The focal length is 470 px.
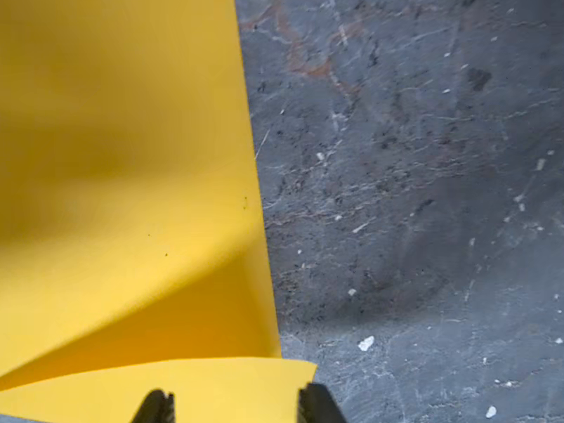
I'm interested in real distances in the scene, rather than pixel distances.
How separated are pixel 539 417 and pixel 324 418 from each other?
27.6 centimetres

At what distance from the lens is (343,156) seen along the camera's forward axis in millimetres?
173

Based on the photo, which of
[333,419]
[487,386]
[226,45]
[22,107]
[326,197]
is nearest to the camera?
[333,419]

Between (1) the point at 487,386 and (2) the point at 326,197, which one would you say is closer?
(2) the point at 326,197

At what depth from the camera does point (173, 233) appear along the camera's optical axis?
0.14m

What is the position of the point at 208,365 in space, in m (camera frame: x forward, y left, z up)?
(0.166, 0.026, -0.048)

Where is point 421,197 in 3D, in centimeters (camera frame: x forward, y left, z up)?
(20.0, -5.6, 0.7)

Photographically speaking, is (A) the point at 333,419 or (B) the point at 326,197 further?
(B) the point at 326,197

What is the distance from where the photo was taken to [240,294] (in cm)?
16.5

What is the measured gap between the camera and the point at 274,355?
0.18m

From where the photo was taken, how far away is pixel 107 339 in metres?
0.14

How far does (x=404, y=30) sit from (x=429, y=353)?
14.1cm

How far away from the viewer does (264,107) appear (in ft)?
0.49

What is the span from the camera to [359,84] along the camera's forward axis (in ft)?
0.55

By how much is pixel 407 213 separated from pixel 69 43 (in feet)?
0.47

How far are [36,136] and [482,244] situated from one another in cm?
19.5

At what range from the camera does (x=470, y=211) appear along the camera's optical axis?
0.718 ft

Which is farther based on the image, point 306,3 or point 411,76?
point 411,76

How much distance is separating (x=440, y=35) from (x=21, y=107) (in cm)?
14.6

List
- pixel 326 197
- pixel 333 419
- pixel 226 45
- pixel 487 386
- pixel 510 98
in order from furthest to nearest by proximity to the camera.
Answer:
pixel 487 386
pixel 510 98
pixel 326 197
pixel 226 45
pixel 333 419

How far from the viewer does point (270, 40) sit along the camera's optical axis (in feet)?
0.47

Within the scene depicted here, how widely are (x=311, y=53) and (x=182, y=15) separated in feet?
0.15

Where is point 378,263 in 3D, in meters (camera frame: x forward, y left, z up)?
(0.201, -0.038, -0.018)
